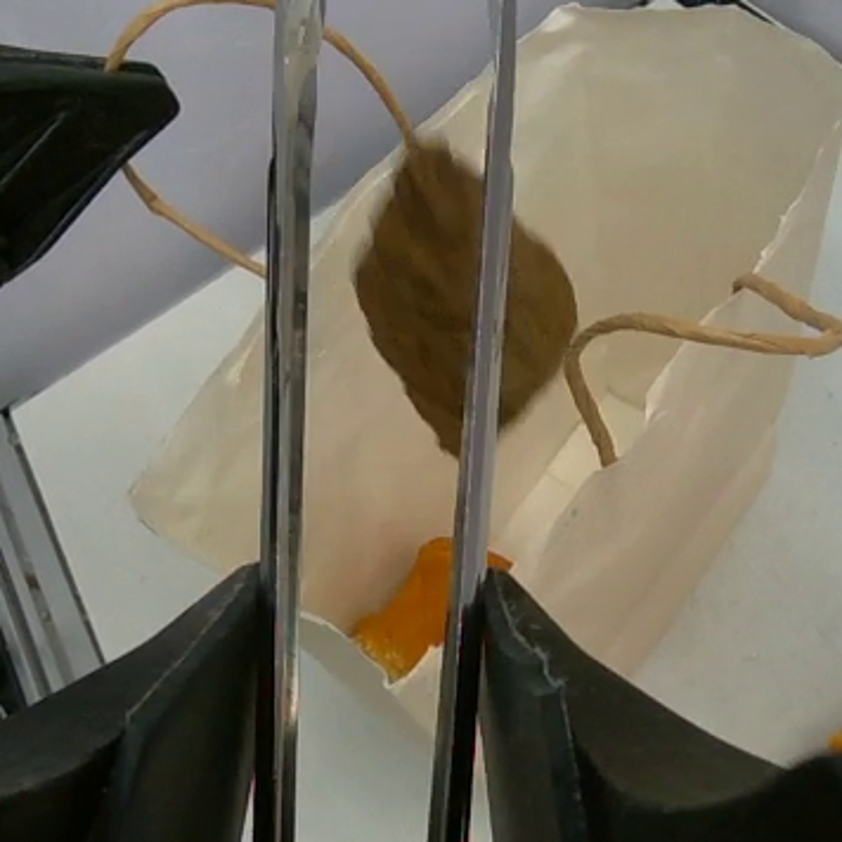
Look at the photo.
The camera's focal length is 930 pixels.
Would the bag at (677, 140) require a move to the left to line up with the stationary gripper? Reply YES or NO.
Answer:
YES
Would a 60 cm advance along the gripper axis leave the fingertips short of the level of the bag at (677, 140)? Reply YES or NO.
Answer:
NO
